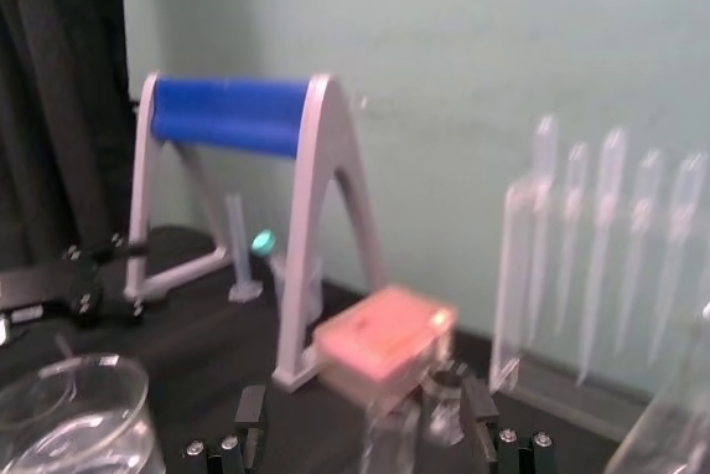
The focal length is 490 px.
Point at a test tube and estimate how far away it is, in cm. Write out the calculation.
Pixel: (247, 288)
Opposite edges: (243, 216), (245, 301)
Span in the image = √((245 − 243)² + (301 − 216)²) = 85 px
Physical span ≈ 11.1 cm
Distance = focal length × physical span / span in the image = 490 × 11.1 / 85 = 64.0 cm
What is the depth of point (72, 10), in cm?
84.3
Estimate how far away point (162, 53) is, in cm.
124.7
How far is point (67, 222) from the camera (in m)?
1.01
